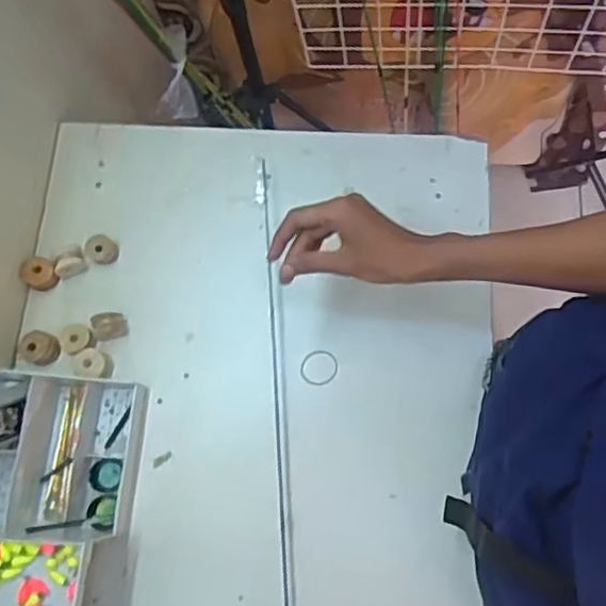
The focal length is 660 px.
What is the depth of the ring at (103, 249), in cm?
70.8
